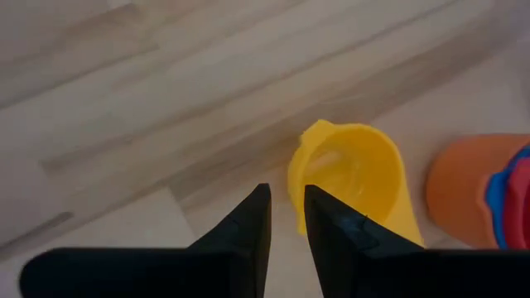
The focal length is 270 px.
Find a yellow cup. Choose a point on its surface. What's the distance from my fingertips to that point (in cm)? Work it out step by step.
Where the fingertips would meet: pixel (291, 198), depth ≈ 11.0 cm
Yellow cup: pixel (346, 158), depth ≈ 17.1 cm
Forward = object depth - fingertip depth = 17.1 - 11.0 = 6.1 cm
Right of the fingertips ≈ 4.1 cm
Down from the fingertips ≈ -1.5 cm
Total distance = √(forward² + right² + down²) = √(6.1² + 4.1² + (-1.5)²) = 7.5 cm
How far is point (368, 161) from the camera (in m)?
0.162
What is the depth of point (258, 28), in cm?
15.5
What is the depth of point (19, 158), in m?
0.136
